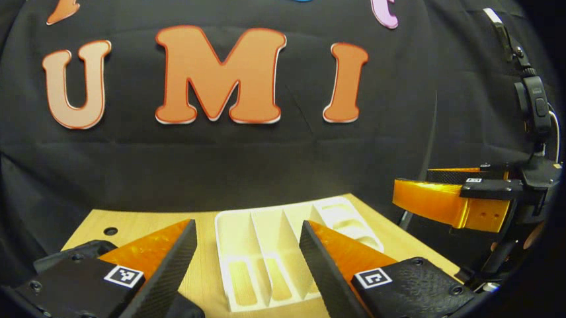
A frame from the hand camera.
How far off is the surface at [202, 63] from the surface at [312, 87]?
36.2 cm
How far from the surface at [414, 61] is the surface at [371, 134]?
48.1 cm
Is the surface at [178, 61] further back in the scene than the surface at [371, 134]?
no
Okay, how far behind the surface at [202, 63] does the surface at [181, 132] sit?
8.1 cm
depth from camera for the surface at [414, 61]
76.2 cm
